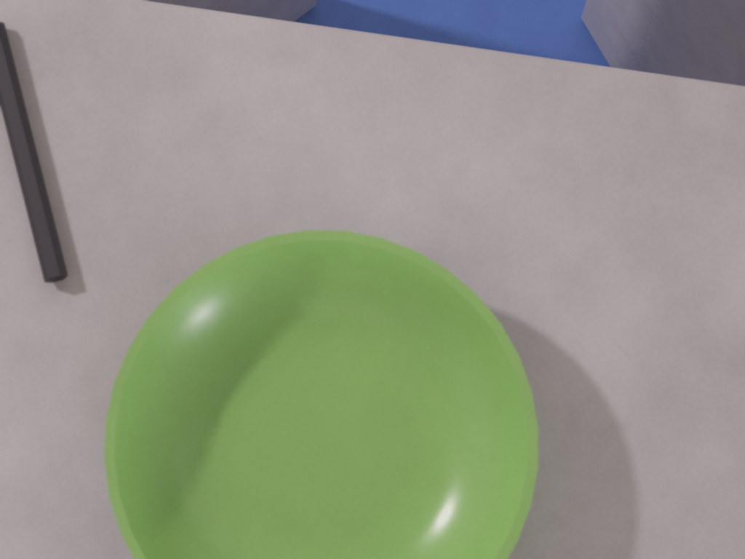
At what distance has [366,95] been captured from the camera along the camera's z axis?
52.5 cm

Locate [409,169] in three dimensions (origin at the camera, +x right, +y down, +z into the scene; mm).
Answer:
(11, -34, 521)

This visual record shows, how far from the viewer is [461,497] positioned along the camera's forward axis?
0.497 m

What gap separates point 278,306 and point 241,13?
518 mm

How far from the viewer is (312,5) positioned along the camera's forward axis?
1.072 meters

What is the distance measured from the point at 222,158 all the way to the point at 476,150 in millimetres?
78

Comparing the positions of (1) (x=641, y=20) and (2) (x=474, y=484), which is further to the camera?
(1) (x=641, y=20)

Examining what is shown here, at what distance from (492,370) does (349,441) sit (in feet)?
0.159

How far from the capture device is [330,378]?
1.667 ft

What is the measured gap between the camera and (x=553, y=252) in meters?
0.516

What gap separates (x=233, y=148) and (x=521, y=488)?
13.7 centimetres

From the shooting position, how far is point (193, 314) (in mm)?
498

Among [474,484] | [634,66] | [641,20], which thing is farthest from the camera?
[634,66]

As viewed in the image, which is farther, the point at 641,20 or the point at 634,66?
the point at 634,66

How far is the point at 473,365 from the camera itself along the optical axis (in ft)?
1.633

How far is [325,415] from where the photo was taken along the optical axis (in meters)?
0.506

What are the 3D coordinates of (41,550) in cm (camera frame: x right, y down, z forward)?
(-9.8, 8.1, 50.6)

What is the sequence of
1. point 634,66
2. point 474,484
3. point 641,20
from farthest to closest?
point 634,66
point 641,20
point 474,484

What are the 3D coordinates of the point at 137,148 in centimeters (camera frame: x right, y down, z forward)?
(-7.2, -4.0, 52.5)

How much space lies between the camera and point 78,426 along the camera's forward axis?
51.2cm

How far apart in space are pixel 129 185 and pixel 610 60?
0.589 meters

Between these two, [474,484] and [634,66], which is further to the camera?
[634,66]

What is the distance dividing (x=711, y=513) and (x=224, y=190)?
17.6 centimetres
